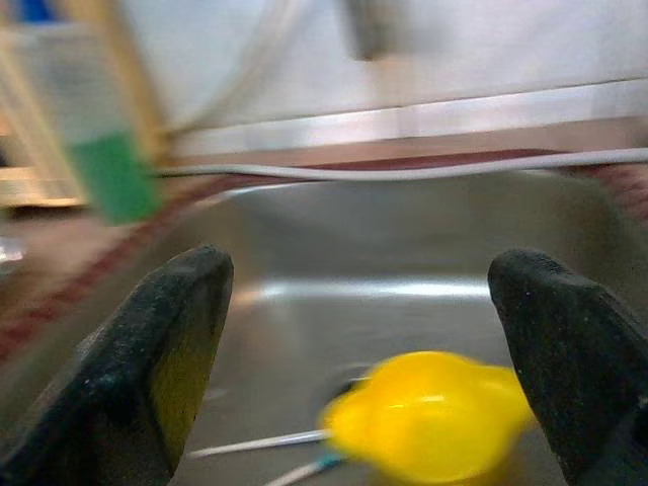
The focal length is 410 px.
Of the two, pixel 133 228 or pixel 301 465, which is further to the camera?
pixel 133 228

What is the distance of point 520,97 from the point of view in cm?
41.0

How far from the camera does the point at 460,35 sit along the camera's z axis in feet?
1.299

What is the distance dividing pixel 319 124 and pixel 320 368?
0.272 metres

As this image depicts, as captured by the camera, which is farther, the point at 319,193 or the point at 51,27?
the point at 319,193

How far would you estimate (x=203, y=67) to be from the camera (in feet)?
1.558

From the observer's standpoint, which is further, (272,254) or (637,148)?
(272,254)

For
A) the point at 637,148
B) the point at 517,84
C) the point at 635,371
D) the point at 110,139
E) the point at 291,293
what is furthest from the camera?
the point at 291,293

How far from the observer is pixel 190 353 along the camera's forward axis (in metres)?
0.073

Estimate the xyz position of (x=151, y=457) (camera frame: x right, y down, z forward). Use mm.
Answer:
(-27, 34, 63)

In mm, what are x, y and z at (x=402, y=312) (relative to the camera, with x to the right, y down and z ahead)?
(83, 80, 431)

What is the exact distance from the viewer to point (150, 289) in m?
0.071

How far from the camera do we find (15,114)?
357 mm

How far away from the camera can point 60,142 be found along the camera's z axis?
1.163 feet

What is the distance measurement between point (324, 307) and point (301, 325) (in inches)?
1.34

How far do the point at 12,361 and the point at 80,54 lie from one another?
237mm

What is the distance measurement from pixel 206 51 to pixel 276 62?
3.38 inches

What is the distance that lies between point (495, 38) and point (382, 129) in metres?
0.140

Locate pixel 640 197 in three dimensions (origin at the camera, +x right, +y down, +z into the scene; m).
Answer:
(0.215, -0.027, 0.274)

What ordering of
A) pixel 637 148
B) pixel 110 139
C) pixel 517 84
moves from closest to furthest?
pixel 637 148, pixel 110 139, pixel 517 84

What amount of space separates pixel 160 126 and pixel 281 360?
33.3 cm

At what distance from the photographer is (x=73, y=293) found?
0.305 meters

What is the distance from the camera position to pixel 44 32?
314 mm
